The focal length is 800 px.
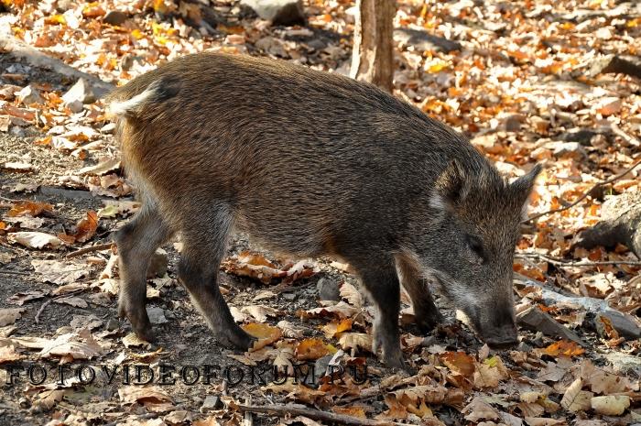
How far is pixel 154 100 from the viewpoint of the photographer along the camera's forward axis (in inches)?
156

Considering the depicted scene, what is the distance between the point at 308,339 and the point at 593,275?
318 centimetres

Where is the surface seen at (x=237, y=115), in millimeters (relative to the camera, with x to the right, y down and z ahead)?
(-421, -493, 4051)

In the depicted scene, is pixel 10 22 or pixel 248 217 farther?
pixel 10 22

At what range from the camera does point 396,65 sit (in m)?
10.0

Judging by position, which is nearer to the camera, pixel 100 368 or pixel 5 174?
pixel 100 368

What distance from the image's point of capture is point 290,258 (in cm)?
445

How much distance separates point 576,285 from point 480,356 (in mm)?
2171

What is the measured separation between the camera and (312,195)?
4.17 meters

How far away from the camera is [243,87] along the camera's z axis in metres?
4.12

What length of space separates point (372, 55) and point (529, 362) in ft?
13.6

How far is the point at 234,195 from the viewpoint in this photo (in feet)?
13.4

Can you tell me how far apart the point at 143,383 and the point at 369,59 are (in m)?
4.97

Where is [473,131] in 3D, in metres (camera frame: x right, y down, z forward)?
(1.69, -0.90, 8.80)

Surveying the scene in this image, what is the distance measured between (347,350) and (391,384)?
432 mm

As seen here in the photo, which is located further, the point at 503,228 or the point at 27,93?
the point at 27,93

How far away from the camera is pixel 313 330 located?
4367 millimetres

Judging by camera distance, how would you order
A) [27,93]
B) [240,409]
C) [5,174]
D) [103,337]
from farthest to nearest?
[27,93] > [5,174] > [103,337] > [240,409]

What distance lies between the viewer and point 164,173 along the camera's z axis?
4.01m

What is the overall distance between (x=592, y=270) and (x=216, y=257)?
3.63 m

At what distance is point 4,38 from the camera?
25.2 feet

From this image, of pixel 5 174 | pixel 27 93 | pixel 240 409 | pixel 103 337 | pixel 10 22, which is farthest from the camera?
pixel 10 22

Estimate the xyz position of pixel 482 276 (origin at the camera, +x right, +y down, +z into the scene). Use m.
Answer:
(0.84, 0.33, 4.14)
